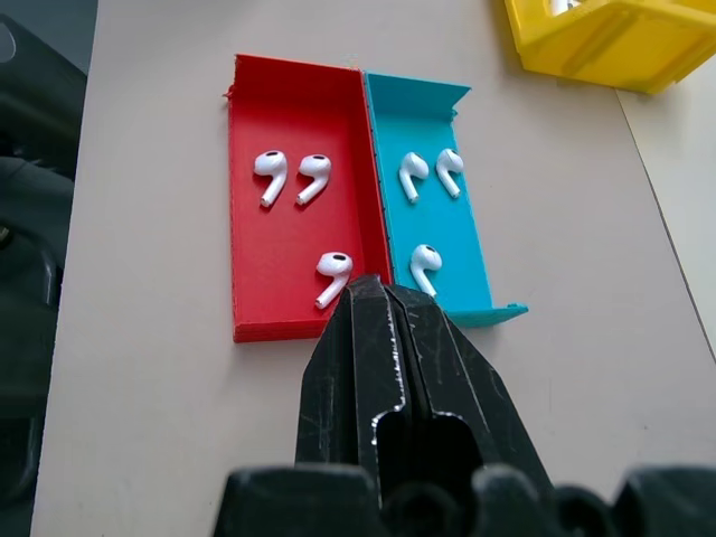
<question>Work out how far point (509, 46) is from the camera's viewpoint. (Unit: inches) A rough figure will do.</question>
<answer>14 in</answer>
<question>Work out how far point (528, 22) is from the camera's viewpoint. (Unit: inches) A rough figure will do.</question>
<answer>12 in</answer>
<question>Work out how far point (289, 104) is from the camera's viewpoint. (Unit: inches) A rough figure will do.</question>
<answer>10 in</answer>
<question>Work out how far point (476, 123) is from the camera's viewpoint. (Unit: inches) A rough figure will do.</question>
<answer>12 in</answer>
<question>Work out how far point (332, 261) is from the camera's viewpoint. (Unit: inches) A rough figure will do.</question>
<answer>9 in</answer>
<question>Work out how far point (153, 235) is from the camera's viewpoint. (Unit: inches) A rough figure will do.</question>
<answer>9 in</answer>
<question>how far is point (669, 27) from point (528, 22) in real life
(Unit: inches) A rough figure will do.</question>
<answer>4 in</answer>
